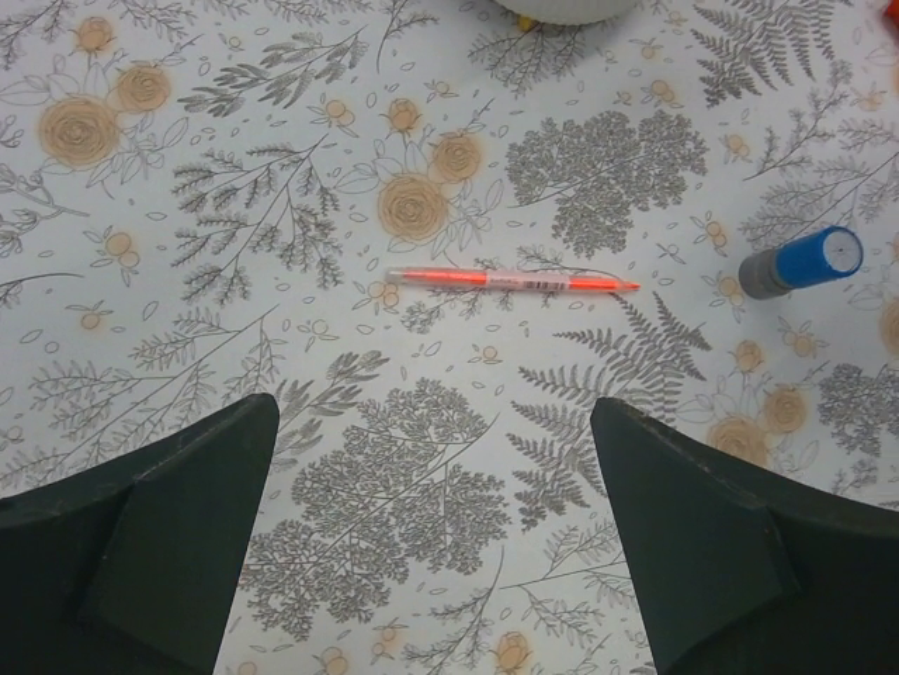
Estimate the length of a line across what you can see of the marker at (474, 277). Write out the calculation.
Physical size ≈ 14.6 cm
Opposite edges: (386, 273), (638, 286)
Size in pixels = √((638 - 386)² + (286 - 273)²) = 252 px
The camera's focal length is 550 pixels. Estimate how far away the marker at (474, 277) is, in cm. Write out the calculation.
Distance = focal length · physical size / size in pixels = 550 · 14.6 / 252 = 31.9 cm
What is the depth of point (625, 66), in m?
0.344
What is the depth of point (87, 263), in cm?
28.5
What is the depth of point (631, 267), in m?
0.329
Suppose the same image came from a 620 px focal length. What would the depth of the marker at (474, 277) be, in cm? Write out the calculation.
Distance = focal length · physical size / size in pixels = 620 · 14.6 / 252 = 35.9 cm
